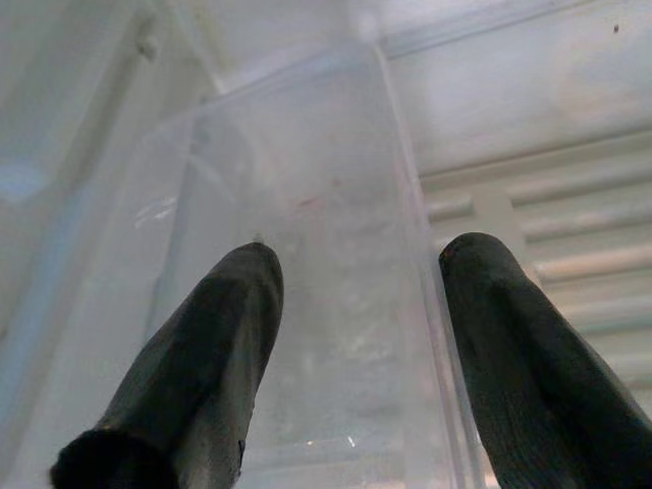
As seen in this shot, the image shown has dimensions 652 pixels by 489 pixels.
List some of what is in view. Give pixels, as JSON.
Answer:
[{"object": "clear bin", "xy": [305, 235]}]

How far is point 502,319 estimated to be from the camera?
0.07 m

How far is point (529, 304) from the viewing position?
0.213 feet

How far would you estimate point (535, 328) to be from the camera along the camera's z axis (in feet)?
0.20
